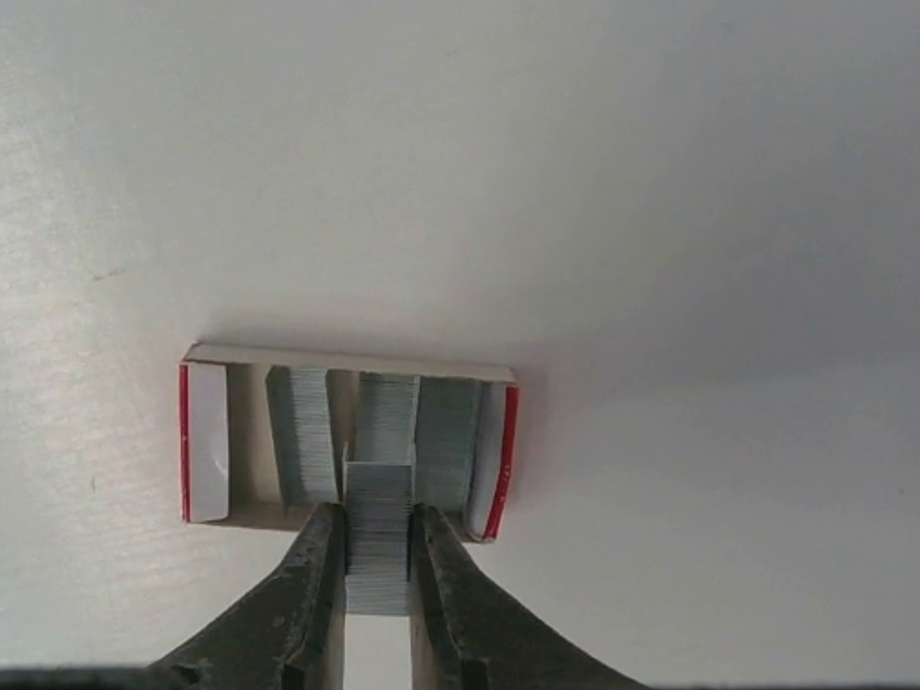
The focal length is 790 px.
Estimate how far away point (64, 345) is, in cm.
16.4
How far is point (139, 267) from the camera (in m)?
0.16
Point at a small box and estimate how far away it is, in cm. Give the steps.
Pixel: (205, 439)
Edges: (182, 433), (513, 456)
Size in the image = √((513 − 182)² + (456 − 433)²) = 332 px
Actual size ≈ 6.9 cm
Distance = focal length × actual size / size in the image = 790 × 6.9 / 332 = 16.4 cm
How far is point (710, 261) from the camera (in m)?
0.15
